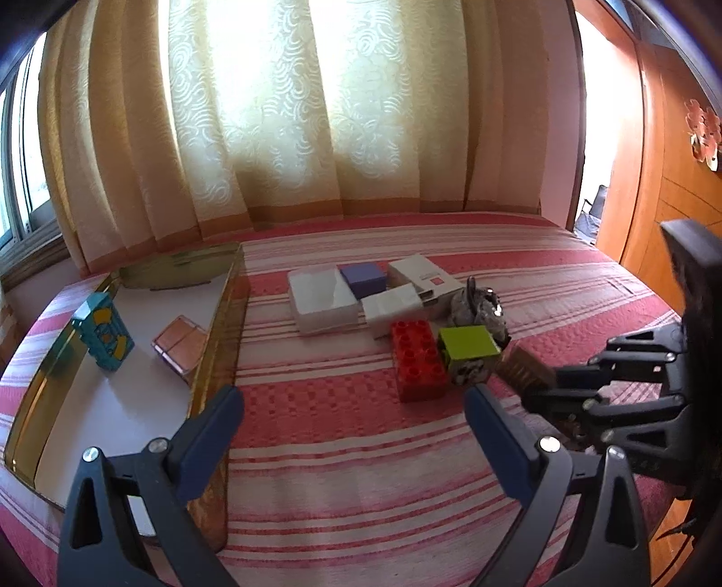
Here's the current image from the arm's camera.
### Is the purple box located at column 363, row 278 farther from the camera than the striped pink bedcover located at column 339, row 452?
yes

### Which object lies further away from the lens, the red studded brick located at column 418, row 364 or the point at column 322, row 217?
the point at column 322, row 217

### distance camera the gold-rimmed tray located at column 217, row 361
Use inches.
roughly 6.3in

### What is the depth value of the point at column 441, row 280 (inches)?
roughly 9.9in

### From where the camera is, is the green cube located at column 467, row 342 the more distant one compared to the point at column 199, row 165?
no

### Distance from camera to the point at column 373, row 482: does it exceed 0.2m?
no

